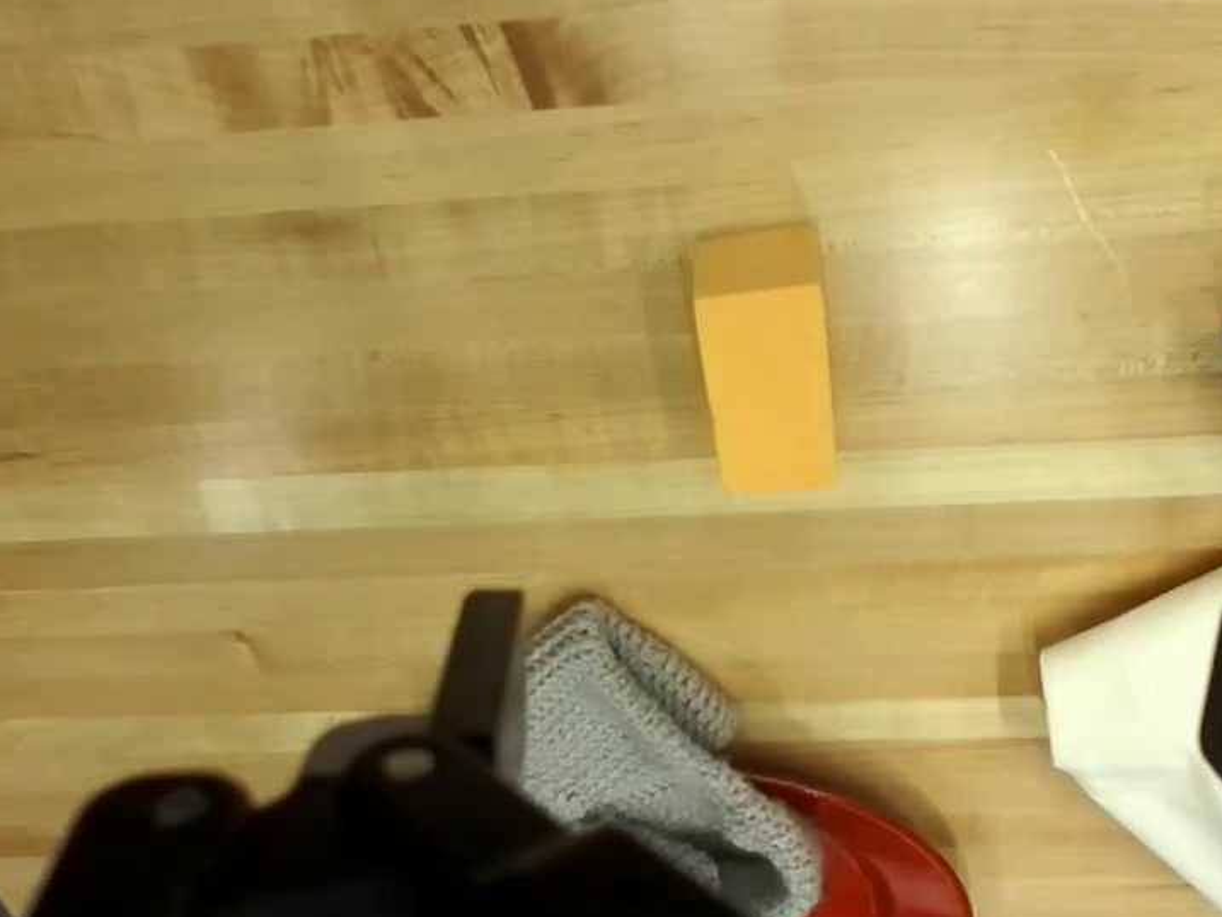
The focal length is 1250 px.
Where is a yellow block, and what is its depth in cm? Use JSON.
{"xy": [778, 377], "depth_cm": 36.8}
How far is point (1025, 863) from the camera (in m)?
0.589
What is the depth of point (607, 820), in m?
0.505
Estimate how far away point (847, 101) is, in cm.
35.6
